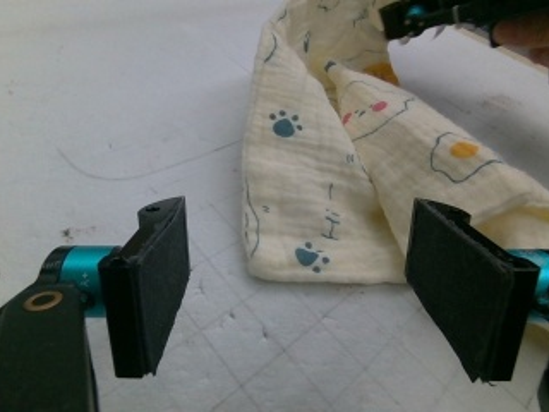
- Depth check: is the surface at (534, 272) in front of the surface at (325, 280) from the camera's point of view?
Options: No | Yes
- Yes
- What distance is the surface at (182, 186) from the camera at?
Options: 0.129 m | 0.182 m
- 0.182 m
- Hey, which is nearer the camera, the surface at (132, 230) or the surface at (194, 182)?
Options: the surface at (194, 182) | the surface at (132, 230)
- the surface at (132, 230)
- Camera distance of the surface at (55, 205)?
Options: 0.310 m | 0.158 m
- 0.158 m
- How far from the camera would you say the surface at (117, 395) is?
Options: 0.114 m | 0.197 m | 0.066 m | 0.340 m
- 0.114 m
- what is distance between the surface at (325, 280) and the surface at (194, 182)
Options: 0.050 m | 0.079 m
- 0.079 m
